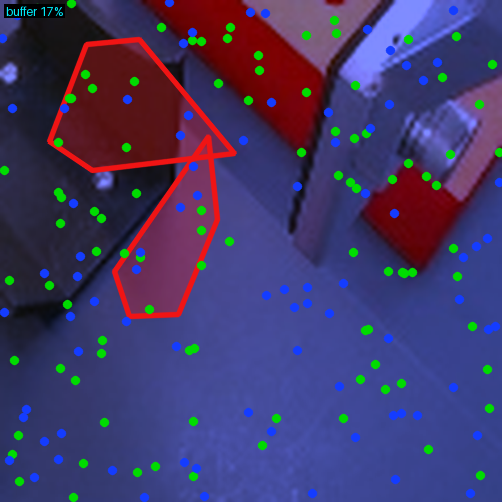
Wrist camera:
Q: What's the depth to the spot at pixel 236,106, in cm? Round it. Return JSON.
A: {"estimate_cm": 37}
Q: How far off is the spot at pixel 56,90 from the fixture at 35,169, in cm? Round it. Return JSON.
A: {"estimate_cm": 4}
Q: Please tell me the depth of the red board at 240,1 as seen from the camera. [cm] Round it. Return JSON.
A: {"estimate_cm": 33}
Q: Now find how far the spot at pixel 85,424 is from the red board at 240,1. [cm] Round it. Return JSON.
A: {"estimate_cm": 17}
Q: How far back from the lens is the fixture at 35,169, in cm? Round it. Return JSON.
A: {"estimate_cm": 32}
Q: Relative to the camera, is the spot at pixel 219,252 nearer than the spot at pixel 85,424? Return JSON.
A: {"estimate": false}
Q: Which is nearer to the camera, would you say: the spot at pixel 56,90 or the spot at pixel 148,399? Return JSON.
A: {"estimate": "spot at pixel 148,399"}
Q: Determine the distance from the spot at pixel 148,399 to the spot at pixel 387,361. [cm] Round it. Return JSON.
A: {"estimate_cm": 11}
